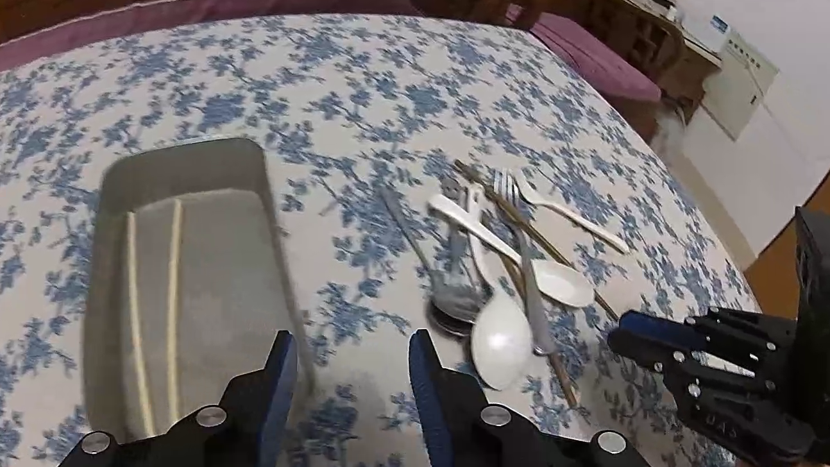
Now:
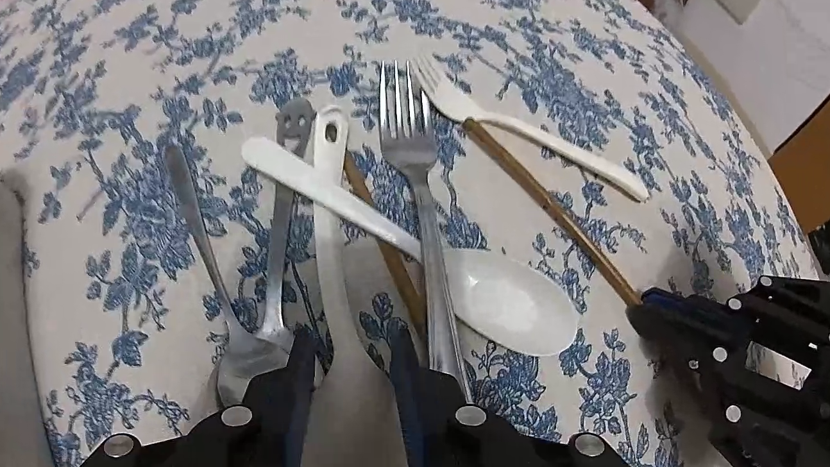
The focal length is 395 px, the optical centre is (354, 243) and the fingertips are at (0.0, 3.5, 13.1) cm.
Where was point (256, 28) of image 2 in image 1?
[416, 130]
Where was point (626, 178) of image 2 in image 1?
[617, 241]
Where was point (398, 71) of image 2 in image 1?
[498, 172]
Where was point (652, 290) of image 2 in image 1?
[629, 311]
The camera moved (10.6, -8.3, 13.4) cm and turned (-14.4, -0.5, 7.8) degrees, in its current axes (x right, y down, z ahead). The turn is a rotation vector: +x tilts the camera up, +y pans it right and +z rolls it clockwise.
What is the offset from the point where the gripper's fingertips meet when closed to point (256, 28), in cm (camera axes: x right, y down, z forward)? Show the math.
Same point in image 1: (416, 130)
Lens distortion: too large to triangulate
Depth by eye ≈ 21.7 cm
Right of the camera ≈ -6.1 cm
Down from the camera ≈ -13.5 cm
From the fingertips = (right, down, depth) - fingertips = (-6.1, -13.5, 21.7) - (0.0, 3.5, 13.1) = (-6.1, -17.0, 8.6) cm
Would closing now pinch that exact spot? no
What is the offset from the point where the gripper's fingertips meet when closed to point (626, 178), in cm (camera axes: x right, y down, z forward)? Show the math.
Same point in image 1: (617, 241)
Lens distortion: noticeable, but triangulation still works here
Corrected for the turn = (617, 241) rotated by (14.4, 0.5, -7.8) degrees = (624, 101)
Shift in y = 101 - 178 = -77 px
Pixels from centre = 101 - 243 = -142 px
Depth = (focal length * move down - pixels from centre * move ahead) / shift = (395 * (-8.3) - (-142) * 13.4) / (-77) = (-3278.5 - (-1902.8)) / (-77) = -1375.7 / (-77) = 17.9 cm
Right of the camera ≈ 15.1 cm
Down from the camera ≈ -3.6 cm
From the fingertips = (right, down, depth) - fingertips = (15.1, -3.6, 17.9) - (0.0, 3.5, 13.1) = (15.1, -7.1, 4.8) cm
Would closing now pinch that exact spot? no
